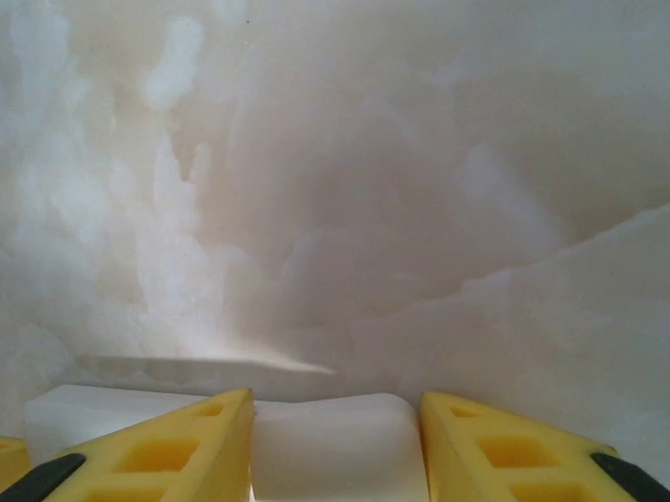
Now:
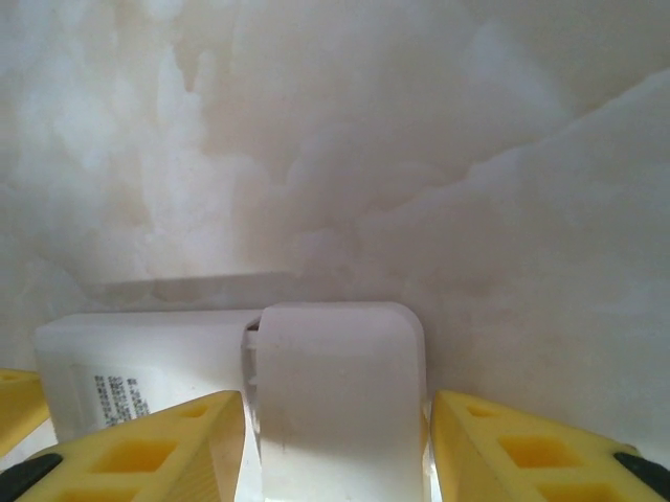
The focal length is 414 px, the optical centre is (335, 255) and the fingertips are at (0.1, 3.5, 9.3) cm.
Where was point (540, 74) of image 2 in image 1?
[534, 201]
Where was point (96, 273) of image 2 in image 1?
[89, 345]
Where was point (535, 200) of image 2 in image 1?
[527, 320]
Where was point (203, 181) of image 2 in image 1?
[197, 268]
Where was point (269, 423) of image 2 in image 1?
out of view
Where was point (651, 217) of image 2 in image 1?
[644, 348]
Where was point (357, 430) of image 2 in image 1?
out of view
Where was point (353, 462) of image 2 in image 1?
out of view
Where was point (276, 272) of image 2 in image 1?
[268, 363]
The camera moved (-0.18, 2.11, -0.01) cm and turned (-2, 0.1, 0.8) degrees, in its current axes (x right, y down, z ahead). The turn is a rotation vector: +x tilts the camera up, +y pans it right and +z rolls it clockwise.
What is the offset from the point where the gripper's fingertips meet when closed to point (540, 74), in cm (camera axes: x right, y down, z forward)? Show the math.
Match in image 1: (534, 201)
Lens distortion: small
Without the rotation = (534, 201) rotated by (2, -0.1, -0.8) degrees = (533, 183)
Parallax in y = 183 - 74 = 109 px
Pixels from centre = 183 - 255 = -72 px
Depth = (focal length × move down - pixels from centre × move ahead) / parallax = (414 × 2.11 - (-72) × (-0.01)) / 109 = (873.54 - 0.72) / 109 = 872.82 / 109 = 8.0 cm
Right of the camera = (x - centre x) × depth / focal length = (540 - 335) × 8.0 / 414 = 4.0 cm
Down from the camera = (y - centre y) × depth / focal length = (74 - 255) × 8.0 / 414 = -3.5 cm
Offset = (right, down, depth) - fingertips = (4.0, -3.5, 8.0) - (0.1, 3.5, 9.3) = (3.9, -7.0, -1.3) cm
Between the fingers? no
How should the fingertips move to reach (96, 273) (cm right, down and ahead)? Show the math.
Match in image 1: (89, 345)
Lens distortion: small
Without the rotation = (89, 345) rotated by (2, -0.1, -0.8) degrees = (91, 333)
Parallax in y = 333 - 273 = 60 px
Pixels from centre = 333 - 255 = 78 px
Depth = (focal length × move down - pixels from centre × move ahead) / parallax = (414 × 2.11 - 78 × (-0.01)) / 60 = (873.54 - (-0.78)) / 60 = 874.32 / 60 = 14.6 cm
Right of the camera = (x - centre x) × depth / focal length = (96 - 335) × 14.6 / 414 = -8.4 cm
Down from the camera = (y - centre y) × depth / focal length = (273 - 255) × 14.6 / 414 = 0.6 cm
Offset = (right, down, depth) - fingertips = (-8.4, 0.6, 14.6) - (0.1, 3.5, 9.3) = (-8.5, -2.9, 5.3) cm
Between the fingers? no
